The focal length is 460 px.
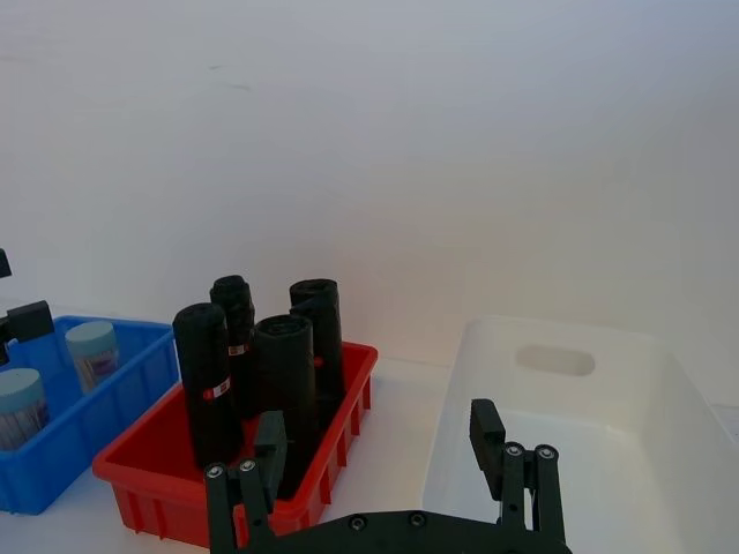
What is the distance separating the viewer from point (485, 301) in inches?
21.75

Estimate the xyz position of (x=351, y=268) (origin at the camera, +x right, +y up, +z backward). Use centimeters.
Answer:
(-2.1, 1.2, -59.1)

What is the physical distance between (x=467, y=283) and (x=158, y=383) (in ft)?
1.26

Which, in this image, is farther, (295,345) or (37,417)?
(37,417)

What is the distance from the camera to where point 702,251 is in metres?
0.46

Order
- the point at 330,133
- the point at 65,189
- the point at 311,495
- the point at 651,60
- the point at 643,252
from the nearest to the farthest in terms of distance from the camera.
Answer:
the point at 311,495 → the point at 651,60 → the point at 643,252 → the point at 330,133 → the point at 65,189

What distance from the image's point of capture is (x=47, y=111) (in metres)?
0.63

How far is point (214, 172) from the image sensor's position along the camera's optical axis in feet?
1.96

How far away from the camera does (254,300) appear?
25.82 inches

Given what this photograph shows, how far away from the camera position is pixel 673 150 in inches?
17.31

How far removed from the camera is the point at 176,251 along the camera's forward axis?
66.1 centimetres

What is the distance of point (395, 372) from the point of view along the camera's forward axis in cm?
58.9

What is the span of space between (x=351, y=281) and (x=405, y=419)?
0.19 metres

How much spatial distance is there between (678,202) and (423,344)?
1.068 feet

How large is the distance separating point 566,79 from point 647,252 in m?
0.20

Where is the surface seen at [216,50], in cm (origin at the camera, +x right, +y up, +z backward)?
(-18.1, 27.3, -54.0)

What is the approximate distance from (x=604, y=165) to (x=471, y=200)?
0.14 metres

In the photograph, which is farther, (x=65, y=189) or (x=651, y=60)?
(x=65, y=189)

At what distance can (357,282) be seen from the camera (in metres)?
0.60

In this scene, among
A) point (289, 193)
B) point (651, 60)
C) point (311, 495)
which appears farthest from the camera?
point (289, 193)

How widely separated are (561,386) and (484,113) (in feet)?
0.98

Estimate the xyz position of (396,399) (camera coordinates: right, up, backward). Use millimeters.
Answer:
(34, -144, -535)

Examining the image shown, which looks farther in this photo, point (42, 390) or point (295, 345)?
point (42, 390)
